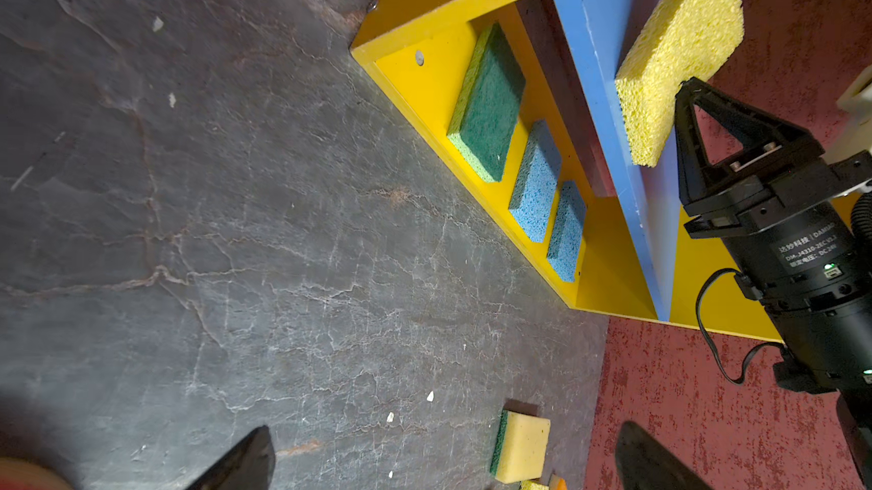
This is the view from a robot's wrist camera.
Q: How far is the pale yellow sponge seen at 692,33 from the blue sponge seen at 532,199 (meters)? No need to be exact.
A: 0.20 m.
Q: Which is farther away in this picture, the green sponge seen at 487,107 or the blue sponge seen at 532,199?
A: The blue sponge.
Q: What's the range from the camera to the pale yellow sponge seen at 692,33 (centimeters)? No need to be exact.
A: 22 cm.
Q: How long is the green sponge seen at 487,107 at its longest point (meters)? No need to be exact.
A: 0.12 m.
